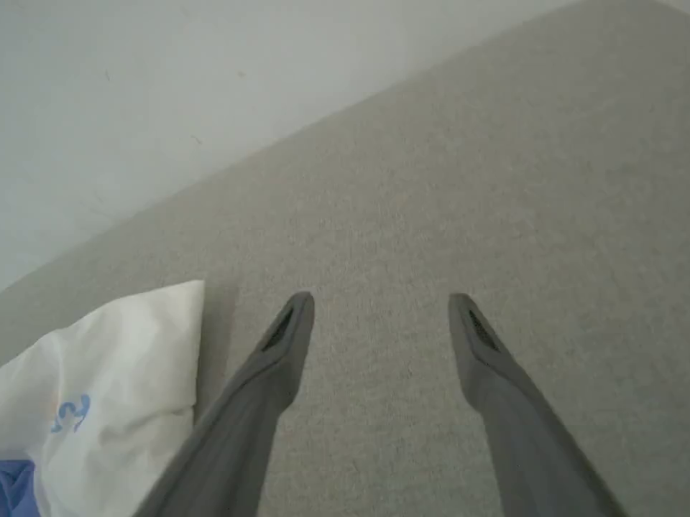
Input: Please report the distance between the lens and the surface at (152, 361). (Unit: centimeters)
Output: Approximately 24.0 centimeters.
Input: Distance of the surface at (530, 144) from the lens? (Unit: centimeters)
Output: Approximately 23.0 centimeters.
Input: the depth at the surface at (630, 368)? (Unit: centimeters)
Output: Approximately 13.9 centimeters.
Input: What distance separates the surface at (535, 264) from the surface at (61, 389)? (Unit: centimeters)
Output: Approximately 31.3 centimeters.
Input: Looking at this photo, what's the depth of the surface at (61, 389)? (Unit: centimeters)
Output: Approximately 25.2 centimeters.
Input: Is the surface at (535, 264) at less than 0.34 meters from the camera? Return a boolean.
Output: True
